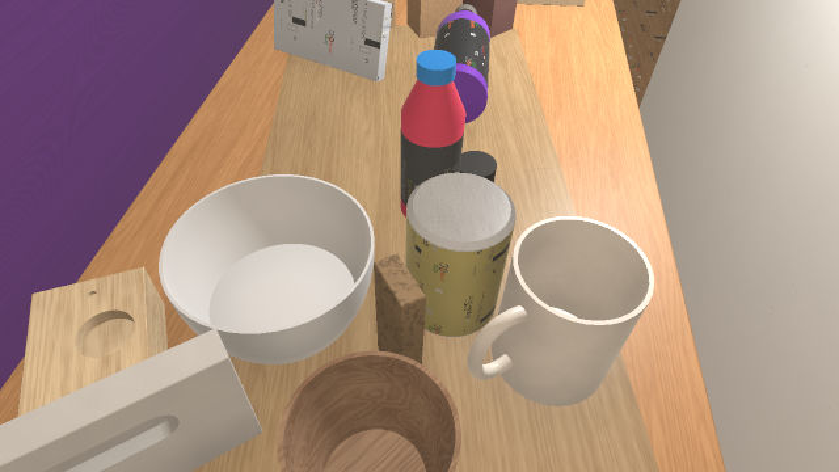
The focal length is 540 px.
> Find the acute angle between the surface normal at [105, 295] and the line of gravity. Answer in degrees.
0
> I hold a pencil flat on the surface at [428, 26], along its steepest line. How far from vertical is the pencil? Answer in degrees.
0
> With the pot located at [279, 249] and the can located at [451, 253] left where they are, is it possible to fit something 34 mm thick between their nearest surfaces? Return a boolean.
False
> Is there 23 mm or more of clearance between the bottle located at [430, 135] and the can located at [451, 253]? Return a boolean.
True
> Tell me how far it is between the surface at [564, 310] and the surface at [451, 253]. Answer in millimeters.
141
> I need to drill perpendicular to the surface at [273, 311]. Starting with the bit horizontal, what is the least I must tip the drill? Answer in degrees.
90
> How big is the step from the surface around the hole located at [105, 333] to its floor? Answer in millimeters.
10
